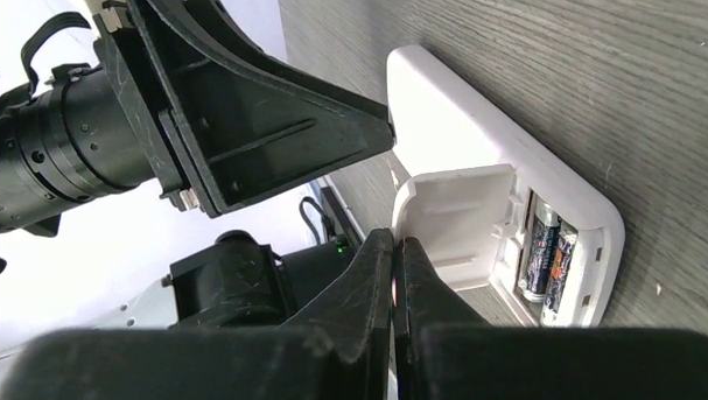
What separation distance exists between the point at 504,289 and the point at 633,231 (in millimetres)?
50

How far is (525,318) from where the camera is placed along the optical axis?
0.155m

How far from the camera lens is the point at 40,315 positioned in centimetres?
72.3

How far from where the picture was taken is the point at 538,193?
0.133m

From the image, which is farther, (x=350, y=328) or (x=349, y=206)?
(x=349, y=206)

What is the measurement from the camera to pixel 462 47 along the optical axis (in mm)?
183

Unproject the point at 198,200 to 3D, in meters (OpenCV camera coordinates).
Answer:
(-0.066, 0.000, 0.224)

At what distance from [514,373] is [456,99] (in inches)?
5.86

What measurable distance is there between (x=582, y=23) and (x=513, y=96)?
40 millimetres

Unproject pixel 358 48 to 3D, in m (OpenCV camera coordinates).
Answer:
(0.004, -0.093, 0.309)

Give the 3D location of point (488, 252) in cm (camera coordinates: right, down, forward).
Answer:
(4.3, 1.7, 15.7)

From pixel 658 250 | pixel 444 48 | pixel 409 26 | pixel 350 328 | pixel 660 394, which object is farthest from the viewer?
pixel 409 26

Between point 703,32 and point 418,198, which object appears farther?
point 418,198

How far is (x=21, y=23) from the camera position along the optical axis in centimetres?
54.3

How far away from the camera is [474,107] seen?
0.166 metres

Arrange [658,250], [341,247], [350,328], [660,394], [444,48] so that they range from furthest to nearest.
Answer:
[341,247] > [444,48] > [658,250] > [350,328] > [660,394]

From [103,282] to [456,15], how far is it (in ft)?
2.266

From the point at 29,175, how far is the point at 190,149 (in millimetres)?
82

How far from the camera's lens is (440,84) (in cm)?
18.1

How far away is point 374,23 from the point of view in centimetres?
26.9

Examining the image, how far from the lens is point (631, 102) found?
0.367 ft

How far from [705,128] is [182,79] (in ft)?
0.610
